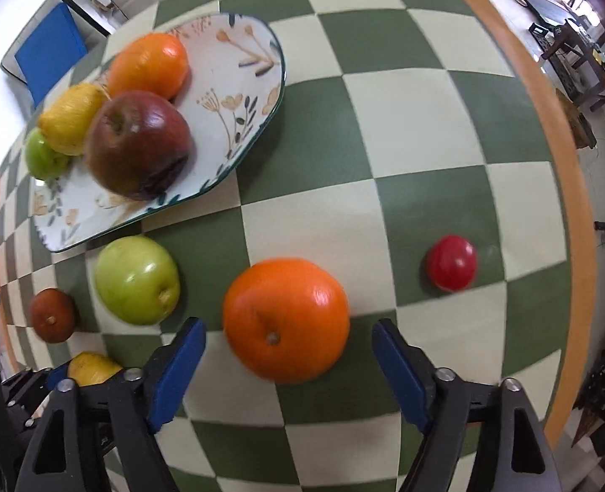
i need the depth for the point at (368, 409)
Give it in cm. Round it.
14 centimetres.
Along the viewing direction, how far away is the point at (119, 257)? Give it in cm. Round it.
12 centimetres.
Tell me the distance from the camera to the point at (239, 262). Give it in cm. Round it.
15 centimetres.
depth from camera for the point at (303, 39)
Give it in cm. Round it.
15 centimetres.
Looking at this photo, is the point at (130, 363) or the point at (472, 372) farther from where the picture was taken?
The point at (130, 363).
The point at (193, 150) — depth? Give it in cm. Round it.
15 centimetres.
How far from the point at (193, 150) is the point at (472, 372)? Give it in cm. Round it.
24 centimetres.
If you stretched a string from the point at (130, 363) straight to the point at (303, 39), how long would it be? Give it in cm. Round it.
29 centimetres.
